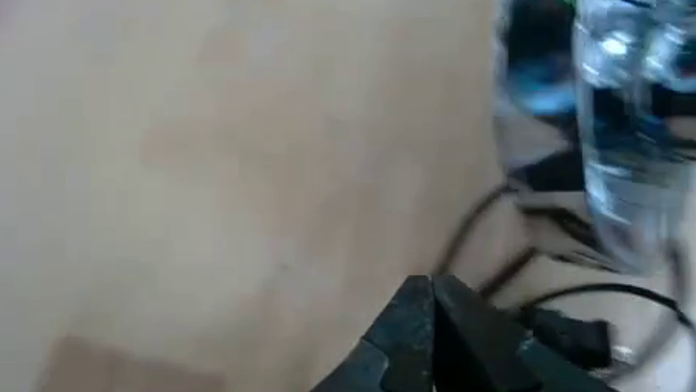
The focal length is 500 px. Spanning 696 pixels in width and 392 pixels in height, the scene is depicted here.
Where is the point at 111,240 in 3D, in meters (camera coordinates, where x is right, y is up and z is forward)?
(-0.061, -0.012, 0.132)

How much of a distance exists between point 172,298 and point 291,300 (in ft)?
0.11

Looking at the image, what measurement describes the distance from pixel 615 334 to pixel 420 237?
0.355ft

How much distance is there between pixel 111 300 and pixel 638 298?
0.710 ft

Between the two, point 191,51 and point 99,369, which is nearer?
point 99,369

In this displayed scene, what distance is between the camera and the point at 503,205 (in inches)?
7.70

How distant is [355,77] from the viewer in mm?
177

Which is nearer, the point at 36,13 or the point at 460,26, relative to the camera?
the point at 36,13

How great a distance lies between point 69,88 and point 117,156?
0.83 inches

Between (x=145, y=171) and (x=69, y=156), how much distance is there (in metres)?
0.02

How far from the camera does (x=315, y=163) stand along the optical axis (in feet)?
0.53

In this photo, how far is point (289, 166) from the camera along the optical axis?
158mm

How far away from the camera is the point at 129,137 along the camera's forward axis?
140mm

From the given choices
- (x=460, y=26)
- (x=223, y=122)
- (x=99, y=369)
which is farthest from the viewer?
(x=460, y=26)

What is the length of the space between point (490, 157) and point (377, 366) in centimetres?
14.8

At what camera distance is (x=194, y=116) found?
149 mm

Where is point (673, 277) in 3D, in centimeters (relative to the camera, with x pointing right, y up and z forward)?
(16.3, -4.1, 23.6)

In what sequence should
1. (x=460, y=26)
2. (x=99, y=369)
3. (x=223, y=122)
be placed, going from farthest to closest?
1. (x=460, y=26)
2. (x=223, y=122)
3. (x=99, y=369)

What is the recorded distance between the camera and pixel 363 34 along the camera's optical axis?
183mm

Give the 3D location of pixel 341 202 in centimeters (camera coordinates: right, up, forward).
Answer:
(-0.2, -0.2, 16.4)

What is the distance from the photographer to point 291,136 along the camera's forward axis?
0.16 m

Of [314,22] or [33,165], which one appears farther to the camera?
[314,22]

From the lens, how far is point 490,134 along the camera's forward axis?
0.20 metres
